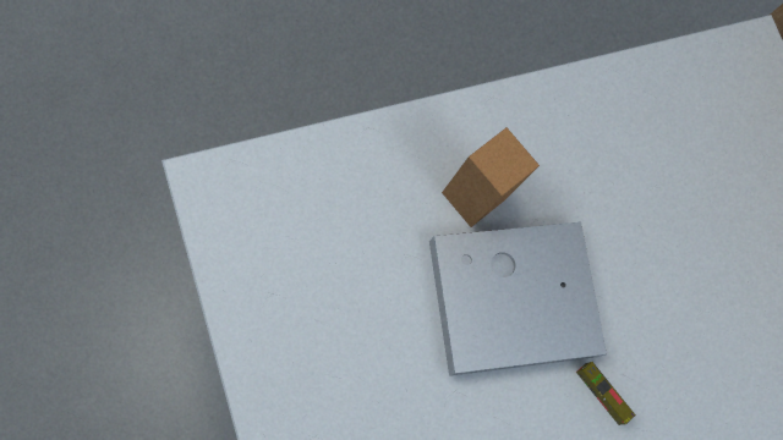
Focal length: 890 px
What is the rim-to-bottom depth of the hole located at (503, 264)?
0.3 inches
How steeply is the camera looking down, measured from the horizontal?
72 deg
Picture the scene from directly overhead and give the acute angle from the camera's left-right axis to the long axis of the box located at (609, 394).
51 deg
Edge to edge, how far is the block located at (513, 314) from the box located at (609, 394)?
0.2 inches
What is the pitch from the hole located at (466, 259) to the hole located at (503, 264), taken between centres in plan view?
1.7 inches
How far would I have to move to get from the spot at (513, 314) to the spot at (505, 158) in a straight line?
7.4 inches
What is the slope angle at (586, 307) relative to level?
0 deg
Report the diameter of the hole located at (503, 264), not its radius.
1.2 inches
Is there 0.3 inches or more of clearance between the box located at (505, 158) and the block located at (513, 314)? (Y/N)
Y
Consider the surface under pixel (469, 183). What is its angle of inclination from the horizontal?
90 deg
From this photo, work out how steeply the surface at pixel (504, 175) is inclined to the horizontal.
0 deg
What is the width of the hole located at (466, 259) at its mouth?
0.5 inches
